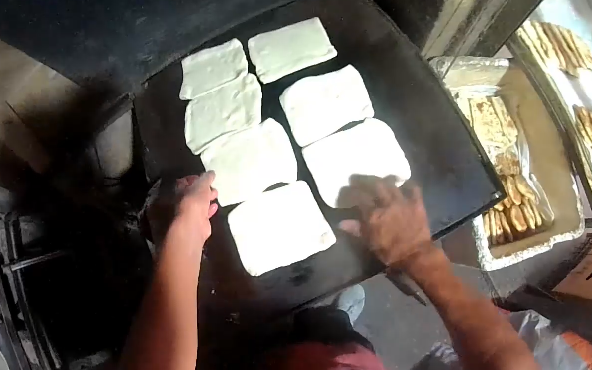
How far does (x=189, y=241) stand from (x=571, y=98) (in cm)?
95.3

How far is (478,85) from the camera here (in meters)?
0.835

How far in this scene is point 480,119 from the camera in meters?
0.808

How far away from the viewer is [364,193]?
47.4 centimetres

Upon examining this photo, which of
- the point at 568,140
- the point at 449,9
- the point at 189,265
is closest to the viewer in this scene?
the point at 189,265

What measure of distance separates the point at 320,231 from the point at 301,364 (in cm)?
30.4

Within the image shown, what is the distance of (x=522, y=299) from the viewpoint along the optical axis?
100.3cm

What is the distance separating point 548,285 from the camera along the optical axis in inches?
37.86

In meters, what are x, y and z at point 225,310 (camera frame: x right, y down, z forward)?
(-0.129, 0.222, 0.506)

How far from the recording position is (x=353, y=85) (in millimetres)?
553

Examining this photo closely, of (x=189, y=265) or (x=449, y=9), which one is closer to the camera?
(x=189, y=265)

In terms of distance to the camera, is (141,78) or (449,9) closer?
(449,9)

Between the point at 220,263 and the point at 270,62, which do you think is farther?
the point at 270,62

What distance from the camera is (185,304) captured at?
0.322 metres

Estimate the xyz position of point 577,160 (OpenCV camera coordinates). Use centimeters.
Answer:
(78.4, -9.3, 58.3)

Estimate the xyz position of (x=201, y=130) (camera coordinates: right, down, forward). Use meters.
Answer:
(-0.186, -0.109, 0.574)

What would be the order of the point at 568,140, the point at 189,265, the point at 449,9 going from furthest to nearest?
the point at 568,140 > the point at 449,9 > the point at 189,265

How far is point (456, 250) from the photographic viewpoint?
1.666 meters

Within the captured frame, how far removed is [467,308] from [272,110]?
455 mm

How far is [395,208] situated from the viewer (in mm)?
415

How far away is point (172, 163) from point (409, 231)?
457 millimetres

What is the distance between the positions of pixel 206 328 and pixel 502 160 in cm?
99.3

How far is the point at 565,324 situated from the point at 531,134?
67.2cm
